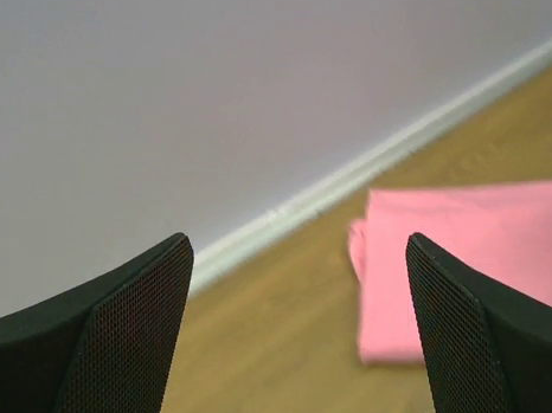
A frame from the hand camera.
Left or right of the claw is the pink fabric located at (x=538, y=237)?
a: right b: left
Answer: a
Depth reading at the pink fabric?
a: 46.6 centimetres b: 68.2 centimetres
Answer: a
